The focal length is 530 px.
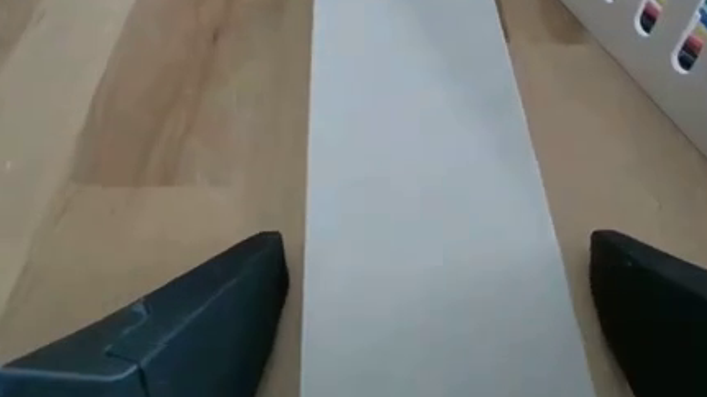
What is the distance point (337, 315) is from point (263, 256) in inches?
0.65

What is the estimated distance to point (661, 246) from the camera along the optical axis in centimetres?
11.4

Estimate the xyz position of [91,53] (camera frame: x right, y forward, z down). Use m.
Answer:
(-0.068, 0.140, -0.038)

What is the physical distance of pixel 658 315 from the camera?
0.267 feet

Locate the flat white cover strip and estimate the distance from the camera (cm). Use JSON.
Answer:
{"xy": [424, 153], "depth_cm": 11.2}

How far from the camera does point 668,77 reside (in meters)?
0.128

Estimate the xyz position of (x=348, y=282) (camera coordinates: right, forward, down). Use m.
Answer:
(-0.001, 0.098, 0.015)

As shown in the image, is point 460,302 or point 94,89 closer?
point 460,302

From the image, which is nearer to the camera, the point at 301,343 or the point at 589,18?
the point at 301,343

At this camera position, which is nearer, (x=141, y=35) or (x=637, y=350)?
(x=637, y=350)

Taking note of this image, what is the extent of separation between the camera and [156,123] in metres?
0.130

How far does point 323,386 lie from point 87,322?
52 millimetres

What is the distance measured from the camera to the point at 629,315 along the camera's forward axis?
0.090 meters

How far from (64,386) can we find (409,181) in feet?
0.242

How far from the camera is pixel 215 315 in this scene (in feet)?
0.251

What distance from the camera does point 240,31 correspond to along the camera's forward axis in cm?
14.3

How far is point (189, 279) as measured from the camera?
0.271 ft
